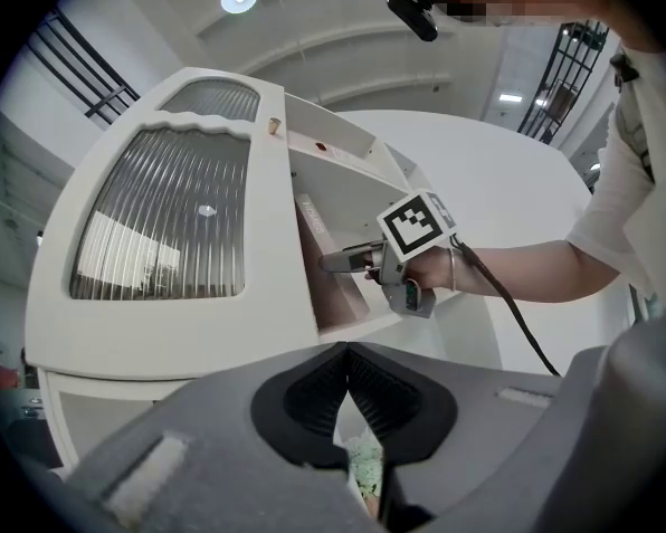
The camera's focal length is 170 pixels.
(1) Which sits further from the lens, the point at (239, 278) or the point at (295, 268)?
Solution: The point at (295, 268).
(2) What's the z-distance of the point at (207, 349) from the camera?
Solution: 10.7 centimetres.
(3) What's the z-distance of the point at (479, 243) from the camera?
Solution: 59.3 centimetres.
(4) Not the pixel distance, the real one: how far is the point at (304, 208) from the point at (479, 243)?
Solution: 75.6 centimetres.
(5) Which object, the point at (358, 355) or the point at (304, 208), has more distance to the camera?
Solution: The point at (304, 208).
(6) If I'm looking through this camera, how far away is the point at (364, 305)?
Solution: 30.2 centimetres.
